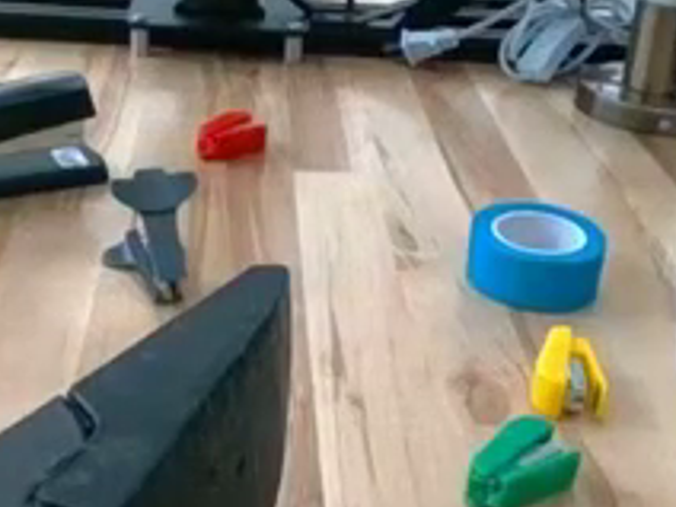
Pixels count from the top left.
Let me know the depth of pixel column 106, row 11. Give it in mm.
That's 731 millimeters.
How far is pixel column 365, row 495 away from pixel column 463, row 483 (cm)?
Close to 3.4 centimeters.
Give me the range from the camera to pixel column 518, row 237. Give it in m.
Looks like 0.471 meters.
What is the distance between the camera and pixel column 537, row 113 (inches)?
Around 25.8 inches.
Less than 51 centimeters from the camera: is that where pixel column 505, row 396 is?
Yes.
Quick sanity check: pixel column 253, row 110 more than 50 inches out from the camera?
No.
